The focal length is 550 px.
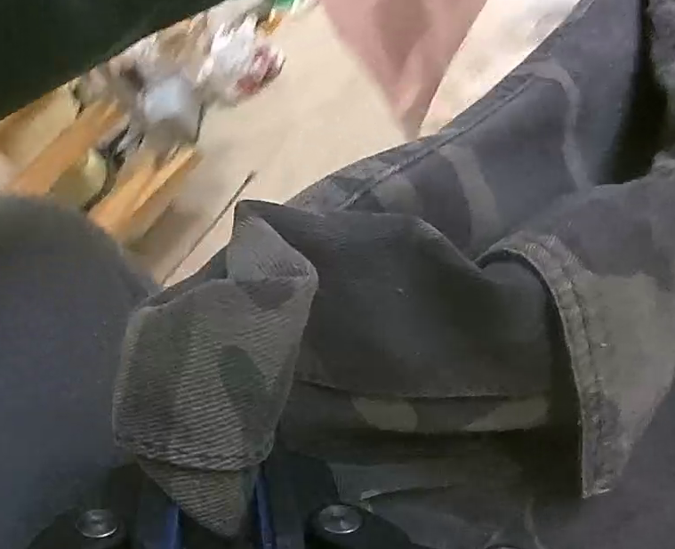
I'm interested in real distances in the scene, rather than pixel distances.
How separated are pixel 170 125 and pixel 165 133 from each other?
3.9 centimetres

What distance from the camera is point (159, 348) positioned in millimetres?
91

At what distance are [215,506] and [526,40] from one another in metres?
0.473

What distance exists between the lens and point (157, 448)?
0.086 m

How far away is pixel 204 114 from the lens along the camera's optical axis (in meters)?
1.919

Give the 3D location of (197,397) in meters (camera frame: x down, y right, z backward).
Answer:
(0.021, -0.023, -0.089)

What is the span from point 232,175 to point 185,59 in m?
0.677

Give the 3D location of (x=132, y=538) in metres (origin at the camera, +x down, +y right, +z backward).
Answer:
(0.041, -0.030, -0.073)

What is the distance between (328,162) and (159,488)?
1.359 m

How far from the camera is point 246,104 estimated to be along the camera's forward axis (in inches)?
72.44

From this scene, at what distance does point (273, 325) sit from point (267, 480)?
0.089 feet

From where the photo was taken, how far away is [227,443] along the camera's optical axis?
8.8 cm

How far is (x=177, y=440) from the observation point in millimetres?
87

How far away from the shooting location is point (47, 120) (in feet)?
4.807

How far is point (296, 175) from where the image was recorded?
1.431 meters

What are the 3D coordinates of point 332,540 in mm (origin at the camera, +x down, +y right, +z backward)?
(38, 1, -73)

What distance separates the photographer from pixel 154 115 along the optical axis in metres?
1.719
